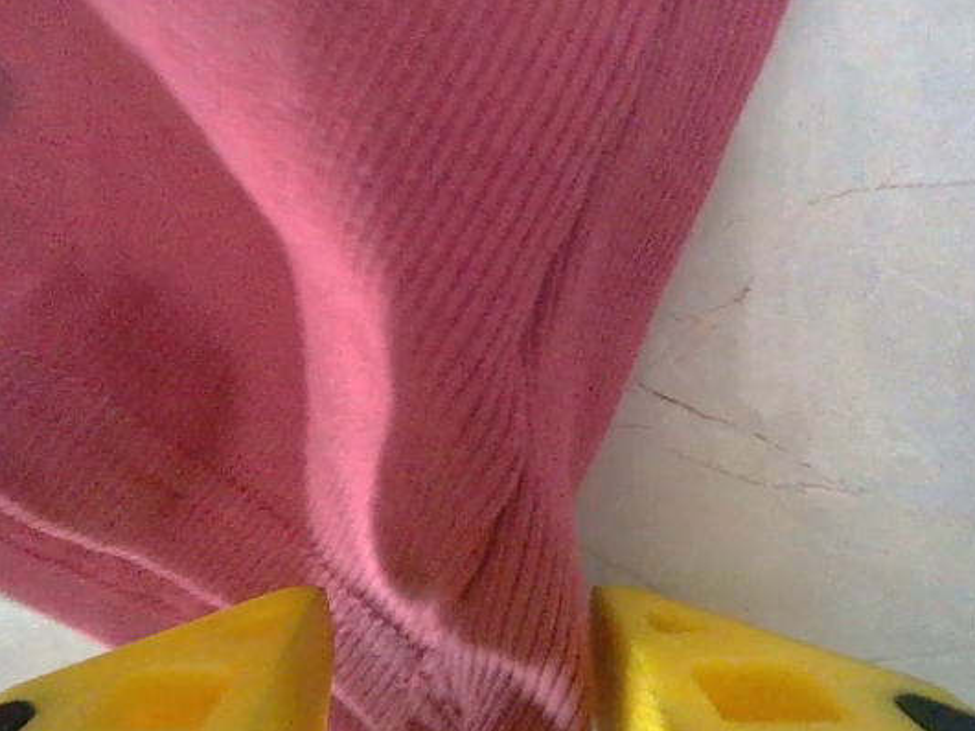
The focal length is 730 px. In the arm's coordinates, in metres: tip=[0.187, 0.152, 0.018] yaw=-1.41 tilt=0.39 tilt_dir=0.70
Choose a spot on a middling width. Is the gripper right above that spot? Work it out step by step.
Middling width: at (455, 645)
Going straight down, the gripper lands at: (457, 625)
Offset right in the image ≈ 0.001 m
Offset up in the image ≈ 0.001 m
Image right, in the arm's axes = (cos(yaw), sin(yaw)) = (cos(-1.41), sin(-1.41)) = (0.160, -0.987)
Image up, in the arm's axes = (-sin(yaw), cos(yaw)) = (0.987, 0.160)
Move = offset right × image right + offset up × image up = 0.001 × (0.160, -0.987) + 0.001 × (0.987, 0.160) = (0.001, -0.001) m
New position = tip + move = (0.187, 0.152) + (0.001, -0.001) = (0.188, 0.151) m
Length of the move = √(0.001² + (-0.001)²) = 0.001 m
Lined up (within 0.02 m)? 0.001 < 0.02, so yes
